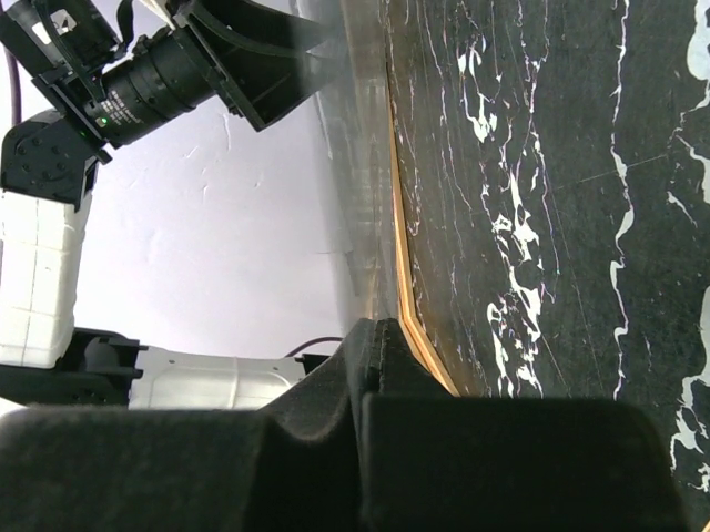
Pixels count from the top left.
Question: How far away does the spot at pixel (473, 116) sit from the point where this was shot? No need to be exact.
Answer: 218 millimetres

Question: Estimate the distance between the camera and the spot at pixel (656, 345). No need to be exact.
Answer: 139 millimetres

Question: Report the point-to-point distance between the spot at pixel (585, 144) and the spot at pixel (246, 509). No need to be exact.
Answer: 146 millimetres

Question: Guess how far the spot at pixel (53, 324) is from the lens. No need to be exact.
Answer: 492 millimetres

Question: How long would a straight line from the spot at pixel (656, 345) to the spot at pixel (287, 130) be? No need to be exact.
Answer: 726 millimetres

